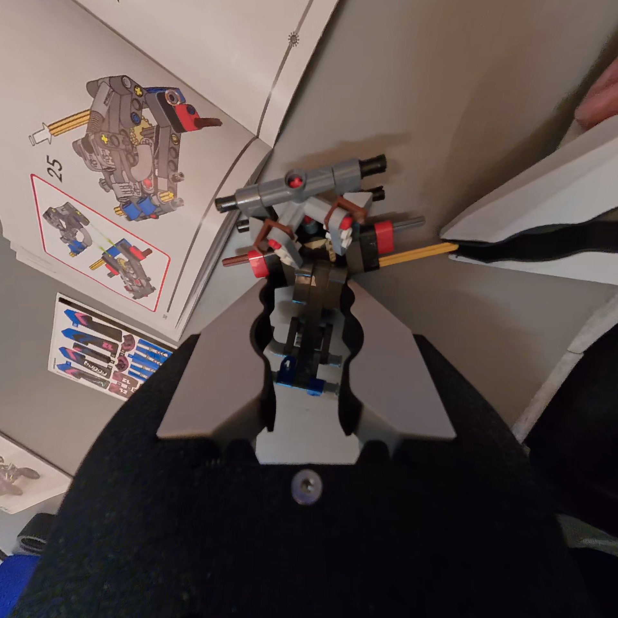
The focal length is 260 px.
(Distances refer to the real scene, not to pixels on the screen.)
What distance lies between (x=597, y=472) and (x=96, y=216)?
1.299 ft

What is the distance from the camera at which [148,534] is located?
44mm

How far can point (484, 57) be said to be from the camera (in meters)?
0.104

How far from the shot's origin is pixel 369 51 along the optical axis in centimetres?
10.5

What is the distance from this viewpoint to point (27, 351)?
0.194 m

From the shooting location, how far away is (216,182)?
114 mm

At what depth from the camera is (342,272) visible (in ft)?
0.390

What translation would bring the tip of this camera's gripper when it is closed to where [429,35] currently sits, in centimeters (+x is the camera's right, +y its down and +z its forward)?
(4.7, -9.3, -5.1)

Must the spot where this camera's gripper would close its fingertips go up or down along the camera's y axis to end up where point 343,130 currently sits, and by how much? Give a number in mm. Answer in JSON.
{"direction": "up", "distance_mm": 67}

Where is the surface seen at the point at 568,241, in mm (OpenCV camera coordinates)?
(101, -26, 101)

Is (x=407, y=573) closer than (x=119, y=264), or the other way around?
(x=407, y=573)

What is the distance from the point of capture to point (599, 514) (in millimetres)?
223

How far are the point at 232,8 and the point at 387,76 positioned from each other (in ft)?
0.207

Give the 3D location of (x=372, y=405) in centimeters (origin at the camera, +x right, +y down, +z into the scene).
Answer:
(1.7, 2.6, 6.9)

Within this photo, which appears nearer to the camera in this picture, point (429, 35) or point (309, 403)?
point (429, 35)

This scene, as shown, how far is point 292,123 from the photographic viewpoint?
0.118m

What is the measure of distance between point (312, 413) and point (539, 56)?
0.754 ft

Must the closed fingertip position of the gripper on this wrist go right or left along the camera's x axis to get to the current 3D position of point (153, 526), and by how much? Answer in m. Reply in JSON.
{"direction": "left", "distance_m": 0.027}

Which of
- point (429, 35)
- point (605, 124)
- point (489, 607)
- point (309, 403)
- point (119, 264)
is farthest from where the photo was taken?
point (309, 403)

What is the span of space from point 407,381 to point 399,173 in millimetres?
101

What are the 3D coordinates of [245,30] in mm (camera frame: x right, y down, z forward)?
(-24, -103, 96)

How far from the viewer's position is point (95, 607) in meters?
0.037

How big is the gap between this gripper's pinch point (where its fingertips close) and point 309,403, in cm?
10.2

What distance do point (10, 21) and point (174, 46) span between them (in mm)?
53

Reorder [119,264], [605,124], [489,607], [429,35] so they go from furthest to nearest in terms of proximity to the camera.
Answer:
[119,264], [429,35], [605,124], [489,607]

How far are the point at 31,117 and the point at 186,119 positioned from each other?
0.059 meters

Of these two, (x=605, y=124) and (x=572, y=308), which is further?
(x=572, y=308)
